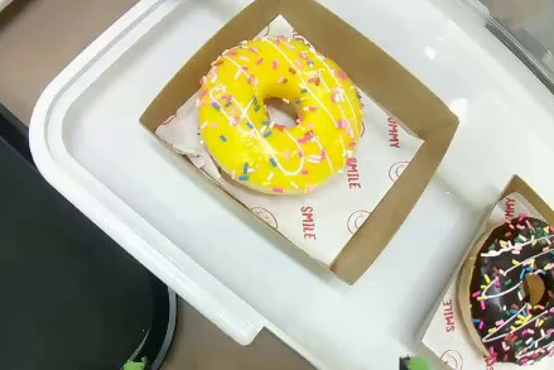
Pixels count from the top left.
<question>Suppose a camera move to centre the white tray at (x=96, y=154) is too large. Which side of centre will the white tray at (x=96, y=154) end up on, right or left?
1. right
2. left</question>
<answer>1</answer>
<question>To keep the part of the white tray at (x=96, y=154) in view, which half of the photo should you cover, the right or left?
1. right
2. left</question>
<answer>1</answer>
